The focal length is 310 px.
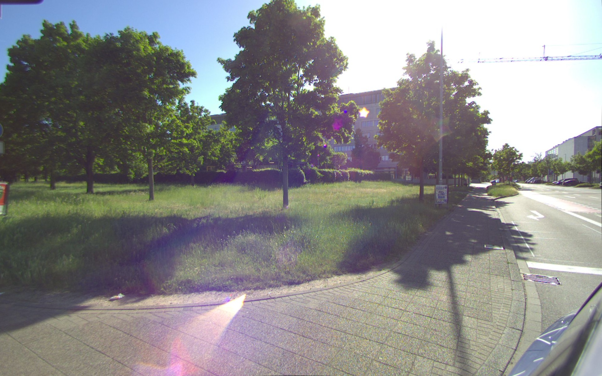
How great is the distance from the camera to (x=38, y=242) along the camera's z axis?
6.01 m

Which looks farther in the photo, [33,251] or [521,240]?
[521,240]

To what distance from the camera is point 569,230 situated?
967cm

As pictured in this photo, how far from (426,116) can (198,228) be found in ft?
47.9

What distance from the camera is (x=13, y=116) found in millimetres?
23228

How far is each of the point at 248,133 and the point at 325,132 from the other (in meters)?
4.03

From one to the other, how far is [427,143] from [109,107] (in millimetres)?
16982

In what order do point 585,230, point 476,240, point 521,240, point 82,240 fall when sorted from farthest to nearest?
point 585,230, point 521,240, point 476,240, point 82,240

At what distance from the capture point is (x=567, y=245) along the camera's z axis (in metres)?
7.50

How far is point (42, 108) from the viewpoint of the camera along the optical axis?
2175 centimetres

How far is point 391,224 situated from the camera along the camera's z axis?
7.94 metres

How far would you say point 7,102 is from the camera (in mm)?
21397

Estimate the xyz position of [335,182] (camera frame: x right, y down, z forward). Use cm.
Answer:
(519, -23, 4236)

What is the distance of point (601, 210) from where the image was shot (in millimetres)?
15125

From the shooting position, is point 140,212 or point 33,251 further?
point 140,212

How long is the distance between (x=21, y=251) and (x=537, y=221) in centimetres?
1543

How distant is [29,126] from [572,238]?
111ft

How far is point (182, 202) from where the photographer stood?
1742 cm

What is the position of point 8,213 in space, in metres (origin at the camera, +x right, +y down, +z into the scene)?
(-7.76, 0.76, 8.39)

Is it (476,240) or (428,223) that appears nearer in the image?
(476,240)

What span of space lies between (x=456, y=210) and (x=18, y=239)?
1545 centimetres

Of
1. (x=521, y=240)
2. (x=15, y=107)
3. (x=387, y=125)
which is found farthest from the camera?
(x=15, y=107)

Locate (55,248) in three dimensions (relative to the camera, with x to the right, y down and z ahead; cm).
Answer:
(-429, 109, 553)
